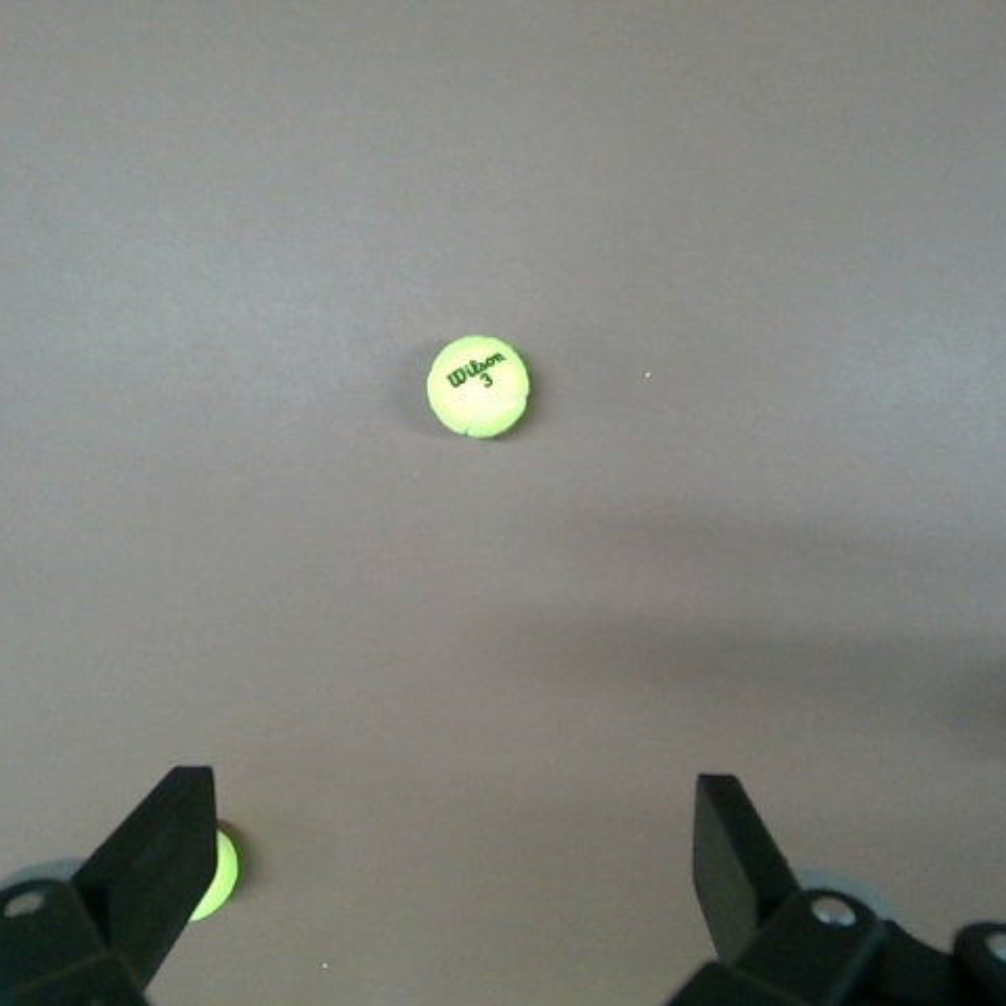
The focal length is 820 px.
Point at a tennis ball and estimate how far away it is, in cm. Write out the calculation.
Pixel: (480, 378)
Edge pixels: (428, 386), (529, 386)
Span in pixels = 529 - 428 = 101 px
True span ~ 6.7 cm
Depth = focal length * true span / span in pixels = 820 * 6.7 / 101 = 54.4 cm
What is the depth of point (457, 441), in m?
0.595
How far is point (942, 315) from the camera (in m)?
0.585
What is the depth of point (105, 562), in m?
0.607
